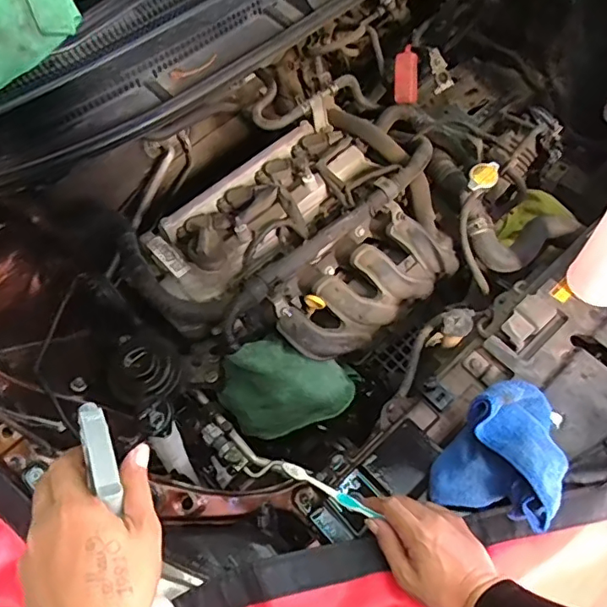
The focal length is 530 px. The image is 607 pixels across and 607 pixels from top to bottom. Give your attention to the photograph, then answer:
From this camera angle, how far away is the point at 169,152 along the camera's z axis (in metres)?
0.986

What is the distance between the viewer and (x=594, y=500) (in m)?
0.596

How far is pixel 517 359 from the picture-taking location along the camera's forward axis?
72.2cm

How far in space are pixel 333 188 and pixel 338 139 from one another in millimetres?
98

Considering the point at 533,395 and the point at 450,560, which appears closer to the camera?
the point at 450,560

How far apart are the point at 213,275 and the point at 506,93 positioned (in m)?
0.749

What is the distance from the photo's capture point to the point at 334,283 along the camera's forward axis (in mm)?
804

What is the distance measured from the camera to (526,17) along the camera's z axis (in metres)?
1.023

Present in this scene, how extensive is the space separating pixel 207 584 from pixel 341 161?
0.636 meters

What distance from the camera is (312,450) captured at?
988 millimetres

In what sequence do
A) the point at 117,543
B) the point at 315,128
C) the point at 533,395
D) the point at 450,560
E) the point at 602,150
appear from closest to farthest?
the point at 117,543
the point at 450,560
the point at 533,395
the point at 315,128
the point at 602,150

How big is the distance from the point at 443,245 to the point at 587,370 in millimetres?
290

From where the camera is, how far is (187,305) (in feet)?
2.463

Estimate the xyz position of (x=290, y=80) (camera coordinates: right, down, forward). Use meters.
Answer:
(-0.027, -0.460, 1.100)

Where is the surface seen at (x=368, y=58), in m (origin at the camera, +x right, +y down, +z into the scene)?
(0.134, -0.506, 1.101)

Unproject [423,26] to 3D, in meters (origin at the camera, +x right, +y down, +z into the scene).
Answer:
(0.220, -0.505, 0.972)

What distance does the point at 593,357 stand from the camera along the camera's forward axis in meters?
0.716

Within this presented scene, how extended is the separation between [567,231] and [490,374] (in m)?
0.292

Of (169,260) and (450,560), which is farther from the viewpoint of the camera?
(169,260)

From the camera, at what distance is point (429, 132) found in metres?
0.896

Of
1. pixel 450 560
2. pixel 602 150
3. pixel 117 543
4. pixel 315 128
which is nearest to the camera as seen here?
pixel 117 543

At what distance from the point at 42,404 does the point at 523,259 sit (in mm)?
746

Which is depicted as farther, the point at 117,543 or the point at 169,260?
the point at 169,260
